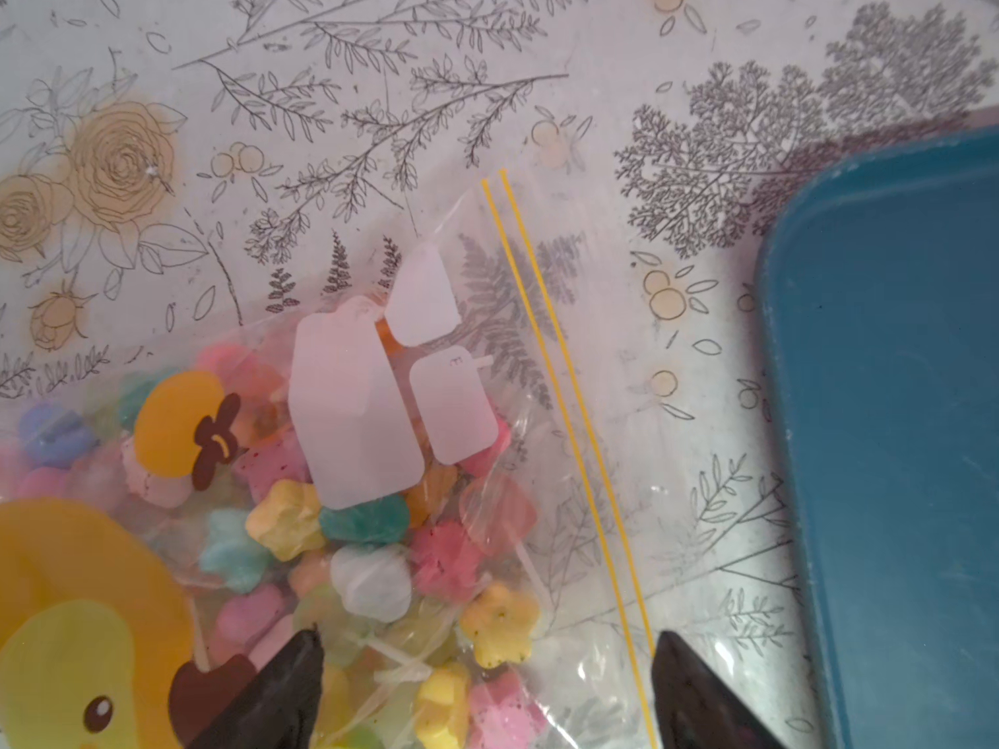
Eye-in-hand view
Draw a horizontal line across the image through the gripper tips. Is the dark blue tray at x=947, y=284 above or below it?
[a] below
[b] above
b
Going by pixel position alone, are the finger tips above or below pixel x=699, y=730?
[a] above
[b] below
a
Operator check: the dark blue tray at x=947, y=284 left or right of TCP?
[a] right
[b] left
a
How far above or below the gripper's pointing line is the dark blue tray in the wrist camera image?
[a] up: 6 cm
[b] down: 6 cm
a
